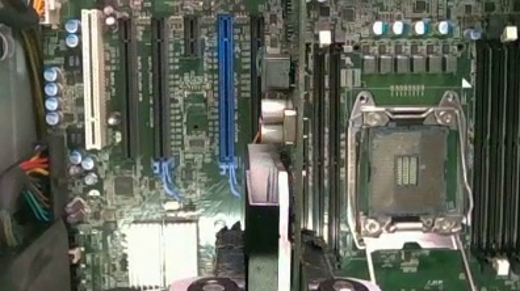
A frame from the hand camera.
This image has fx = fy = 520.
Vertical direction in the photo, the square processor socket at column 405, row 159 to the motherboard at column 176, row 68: up.
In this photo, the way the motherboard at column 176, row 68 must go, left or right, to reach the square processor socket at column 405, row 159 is right.
